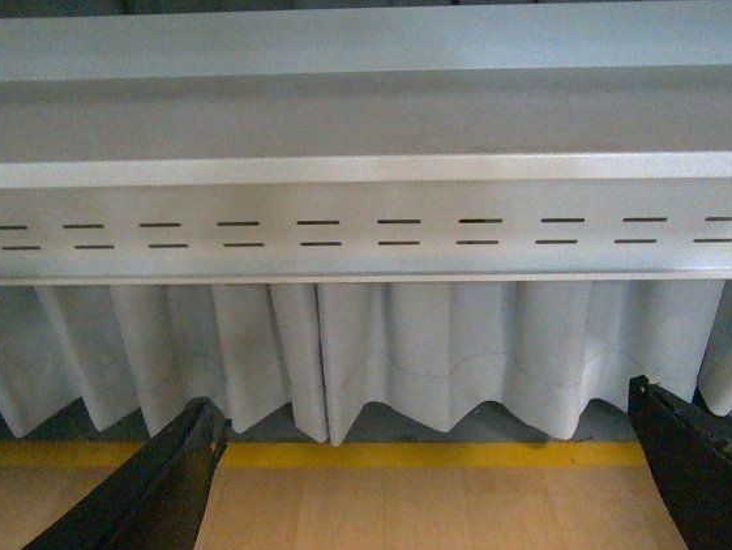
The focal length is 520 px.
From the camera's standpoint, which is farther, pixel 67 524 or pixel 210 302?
pixel 210 302

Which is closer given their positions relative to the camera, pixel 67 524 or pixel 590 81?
pixel 67 524

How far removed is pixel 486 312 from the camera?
78.4 centimetres

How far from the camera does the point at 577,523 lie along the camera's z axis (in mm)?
714

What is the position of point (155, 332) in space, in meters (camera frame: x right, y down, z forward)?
(-0.303, 0.083, 0.743)

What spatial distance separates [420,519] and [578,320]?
36.3cm

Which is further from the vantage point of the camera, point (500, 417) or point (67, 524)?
point (500, 417)

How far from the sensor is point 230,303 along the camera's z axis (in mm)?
711

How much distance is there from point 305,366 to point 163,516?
677 millimetres

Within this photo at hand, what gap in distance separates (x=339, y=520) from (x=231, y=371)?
10.33 inches

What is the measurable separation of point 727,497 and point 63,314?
81.2 cm

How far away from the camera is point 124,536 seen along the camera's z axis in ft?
0.222

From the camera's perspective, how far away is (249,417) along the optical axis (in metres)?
0.812

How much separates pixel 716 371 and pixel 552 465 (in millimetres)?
265

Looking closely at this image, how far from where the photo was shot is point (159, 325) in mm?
742

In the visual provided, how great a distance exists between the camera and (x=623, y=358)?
73.6cm

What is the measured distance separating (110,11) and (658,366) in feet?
2.648

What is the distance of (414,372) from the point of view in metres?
0.754

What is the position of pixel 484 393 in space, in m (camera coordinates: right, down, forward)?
(0.172, 0.173, 0.753)

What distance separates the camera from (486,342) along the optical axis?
77.8 cm

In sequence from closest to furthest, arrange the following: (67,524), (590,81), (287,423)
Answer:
(67,524) → (590,81) → (287,423)

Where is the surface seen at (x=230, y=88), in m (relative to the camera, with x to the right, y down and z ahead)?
(-0.137, -0.189, 0.527)

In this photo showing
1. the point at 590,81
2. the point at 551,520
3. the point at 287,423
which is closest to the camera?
the point at 590,81
